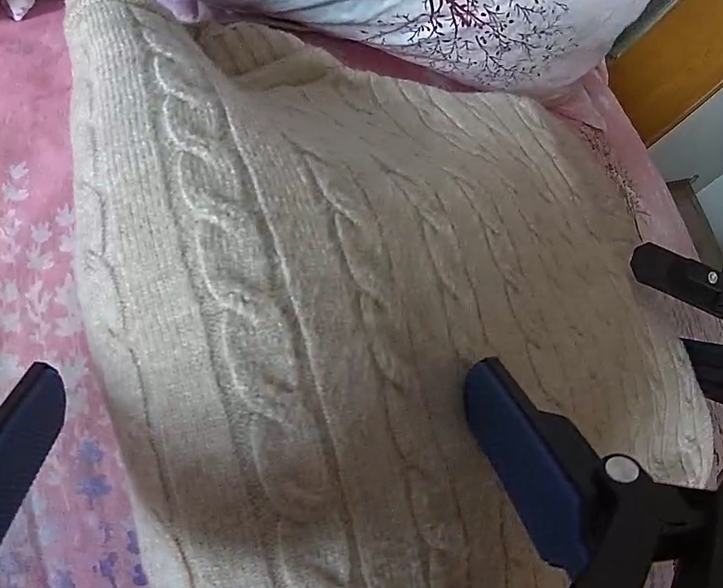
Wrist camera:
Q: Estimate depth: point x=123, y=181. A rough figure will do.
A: 10 cm
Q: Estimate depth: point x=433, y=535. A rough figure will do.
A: 10 cm
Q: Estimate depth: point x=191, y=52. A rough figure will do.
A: 12 cm
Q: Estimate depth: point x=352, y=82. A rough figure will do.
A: 18 cm
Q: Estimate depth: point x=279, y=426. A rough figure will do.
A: 9 cm
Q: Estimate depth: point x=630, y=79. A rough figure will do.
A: 138 cm
